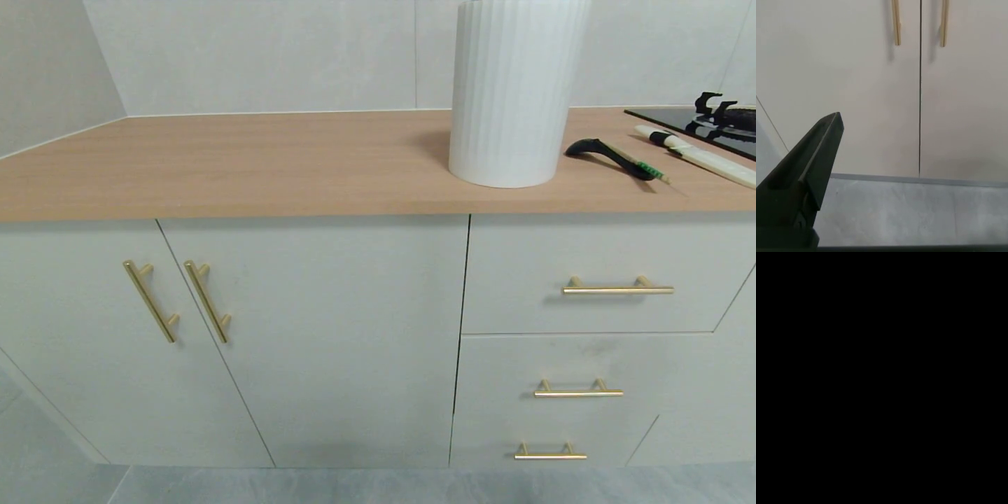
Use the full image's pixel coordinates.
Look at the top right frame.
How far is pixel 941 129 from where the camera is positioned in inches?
19.30

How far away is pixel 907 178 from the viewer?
0.731 m

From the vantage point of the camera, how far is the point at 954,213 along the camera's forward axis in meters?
0.660

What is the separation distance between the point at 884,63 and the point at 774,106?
0.303m

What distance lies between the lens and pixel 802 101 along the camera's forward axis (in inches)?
20.89

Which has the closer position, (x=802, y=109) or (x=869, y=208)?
(x=802, y=109)

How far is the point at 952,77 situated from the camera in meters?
0.391

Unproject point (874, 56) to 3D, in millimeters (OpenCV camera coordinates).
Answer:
(-12, -120, 403)

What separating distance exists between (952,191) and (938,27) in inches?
20.71

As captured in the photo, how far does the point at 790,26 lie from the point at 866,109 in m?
0.203

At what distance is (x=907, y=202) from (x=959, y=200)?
16.2 centimetres

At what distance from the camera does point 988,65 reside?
0.365 metres

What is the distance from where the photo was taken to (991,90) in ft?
1.290

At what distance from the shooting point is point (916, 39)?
362mm

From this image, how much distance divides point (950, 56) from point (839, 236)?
1.966 feet

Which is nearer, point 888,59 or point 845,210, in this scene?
point 888,59

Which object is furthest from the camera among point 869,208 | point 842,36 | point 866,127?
point 869,208

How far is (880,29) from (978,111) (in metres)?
0.237

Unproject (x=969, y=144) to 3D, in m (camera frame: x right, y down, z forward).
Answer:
(0.200, 0.042, 0.505)

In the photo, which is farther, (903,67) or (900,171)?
(900,171)

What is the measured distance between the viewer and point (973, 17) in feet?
1.063

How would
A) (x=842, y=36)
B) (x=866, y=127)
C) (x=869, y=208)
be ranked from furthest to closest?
(x=869, y=208) → (x=866, y=127) → (x=842, y=36)

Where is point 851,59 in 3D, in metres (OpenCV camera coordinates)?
(-0.054, -0.118, 0.419)
